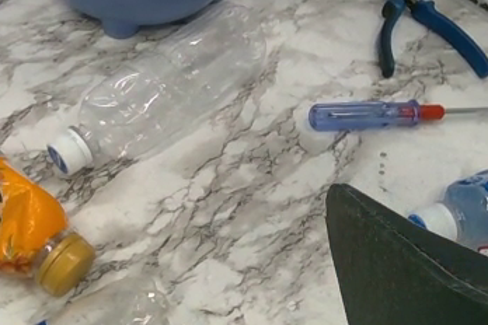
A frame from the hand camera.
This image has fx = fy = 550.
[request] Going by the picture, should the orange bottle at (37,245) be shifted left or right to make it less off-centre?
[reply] right
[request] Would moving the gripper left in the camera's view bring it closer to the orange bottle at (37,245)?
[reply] yes
